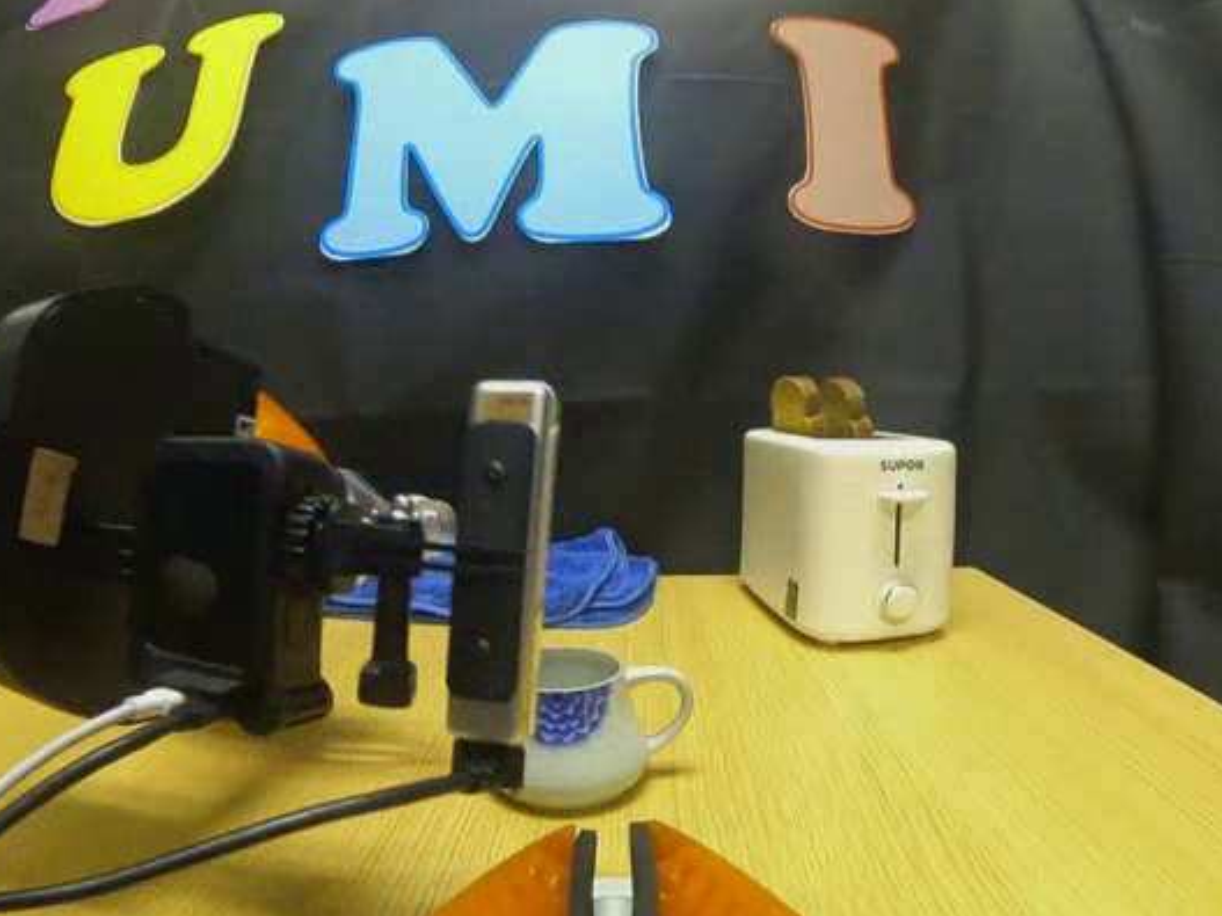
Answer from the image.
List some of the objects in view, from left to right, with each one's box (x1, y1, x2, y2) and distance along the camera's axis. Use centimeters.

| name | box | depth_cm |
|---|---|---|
| colorful letter sign | [51, 12, 283, 225] | 61.7 |
| colorful letter sign | [320, 21, 670, 260] | 64.5 |
| blue cloth | [325, 526, 659, 628] | 62.2 |
| white mug | [517, 647, 693, 809] | 30.0 |
| white toaster | [740, 429, 955, 642] | 48.9 |
| colorful letter sign | [770, 16, 916, 234] | 67.1 |

